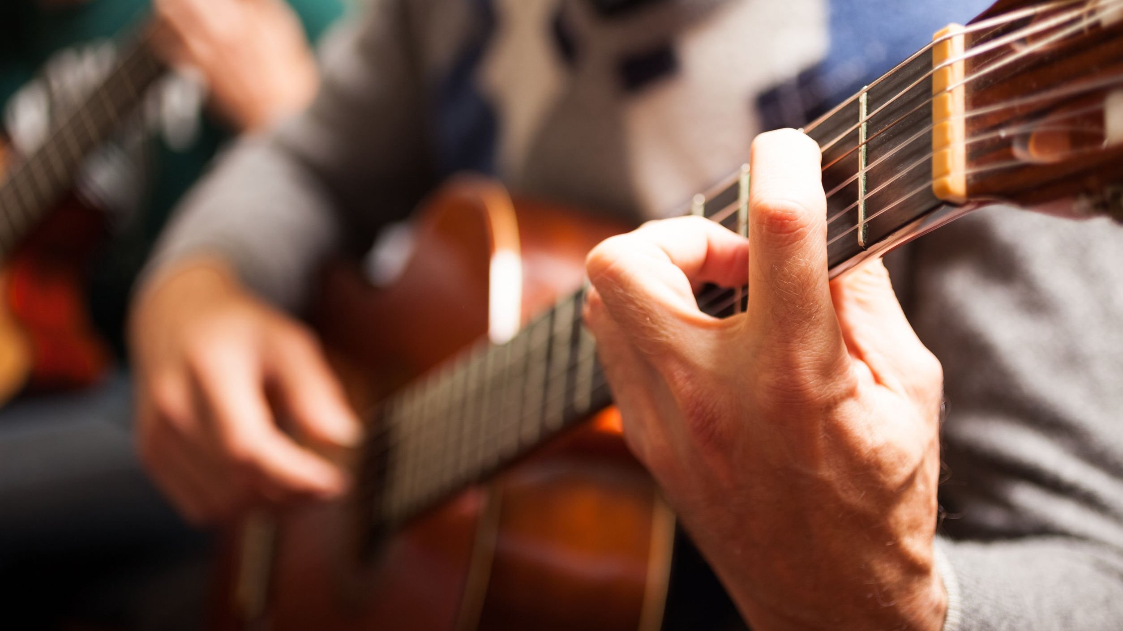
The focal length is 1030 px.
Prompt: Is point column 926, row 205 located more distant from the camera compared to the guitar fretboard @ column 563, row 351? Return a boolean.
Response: False

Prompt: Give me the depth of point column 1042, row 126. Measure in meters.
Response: Approximately 0.25 m

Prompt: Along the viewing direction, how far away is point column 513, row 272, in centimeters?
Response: Approximately 48 cm

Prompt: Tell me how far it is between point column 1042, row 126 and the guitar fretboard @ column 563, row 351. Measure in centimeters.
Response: Approximately 19 cm

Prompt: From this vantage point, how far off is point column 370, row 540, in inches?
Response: Approximately 21 in

